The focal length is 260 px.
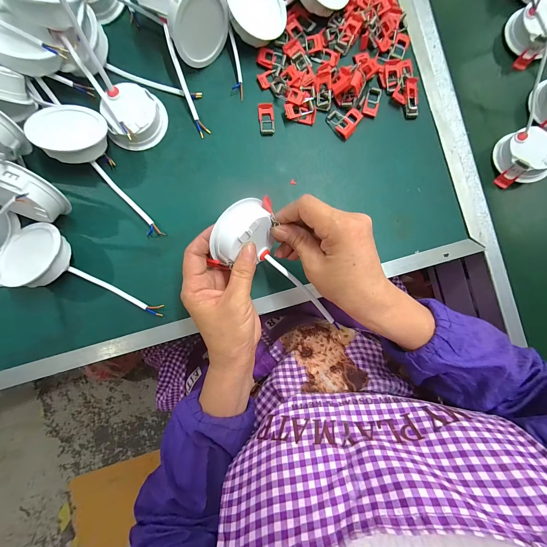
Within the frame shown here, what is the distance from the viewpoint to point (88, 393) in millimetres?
1012

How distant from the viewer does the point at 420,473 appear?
0.17 meters

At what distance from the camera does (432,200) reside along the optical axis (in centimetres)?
33.1

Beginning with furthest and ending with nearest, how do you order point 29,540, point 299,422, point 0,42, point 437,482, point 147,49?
point 29,540 > point 147,49 > point 0,42 > point 299,422 > point 437,482

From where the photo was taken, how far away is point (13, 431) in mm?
1095

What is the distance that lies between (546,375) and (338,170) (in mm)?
294

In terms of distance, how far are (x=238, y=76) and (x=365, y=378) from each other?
39.2cm

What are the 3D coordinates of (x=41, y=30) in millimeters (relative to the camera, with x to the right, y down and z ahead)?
(-229, -239, 259)

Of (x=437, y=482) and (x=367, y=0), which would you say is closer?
(x=437, y=482)

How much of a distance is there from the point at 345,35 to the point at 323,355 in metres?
0.40

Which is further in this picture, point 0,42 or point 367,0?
point 367,0

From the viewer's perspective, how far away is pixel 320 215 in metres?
0.20

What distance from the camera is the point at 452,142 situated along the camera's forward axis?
33.8 centimetres

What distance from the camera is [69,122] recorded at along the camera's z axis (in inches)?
10.69

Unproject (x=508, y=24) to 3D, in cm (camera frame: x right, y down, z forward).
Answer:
(32.1, -34.0, 35.8)

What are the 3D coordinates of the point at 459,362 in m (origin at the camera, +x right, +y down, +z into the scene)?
(0.164, 0.079, 0.226)

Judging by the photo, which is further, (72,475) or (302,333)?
(72,475)

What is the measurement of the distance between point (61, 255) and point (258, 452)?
27.6 cm

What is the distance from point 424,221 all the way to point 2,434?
1695mm

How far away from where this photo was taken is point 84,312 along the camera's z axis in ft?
0.99

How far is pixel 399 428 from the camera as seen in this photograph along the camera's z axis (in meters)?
0.21

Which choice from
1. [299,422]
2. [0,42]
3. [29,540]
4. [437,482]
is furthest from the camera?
[29,540]
